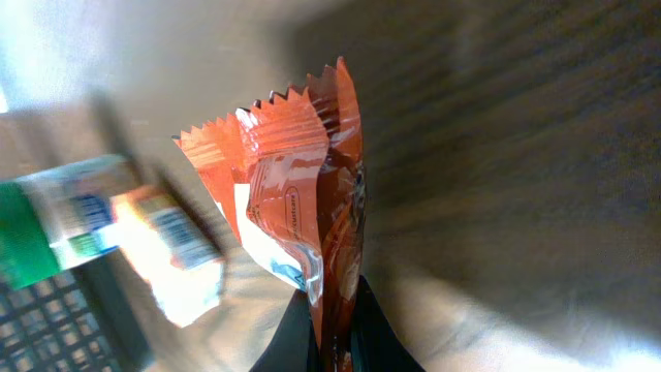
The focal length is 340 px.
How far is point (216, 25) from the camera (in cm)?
12.0
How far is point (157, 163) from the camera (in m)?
0.204
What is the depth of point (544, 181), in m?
0.065
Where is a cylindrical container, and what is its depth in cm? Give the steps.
Pixel: (58, 233)
Endpoints: (53, 169), (80, 263)
Size in the image = √((80 - 53)² + (263 - 169)²) = 98 px
Physical size ≈ 6.1 cm
Distance = focal length · physical size / size in the image = 340 · 6.1 / 98 = 21.2 cm
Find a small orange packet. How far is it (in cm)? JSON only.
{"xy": [274, 156], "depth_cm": 8.1}
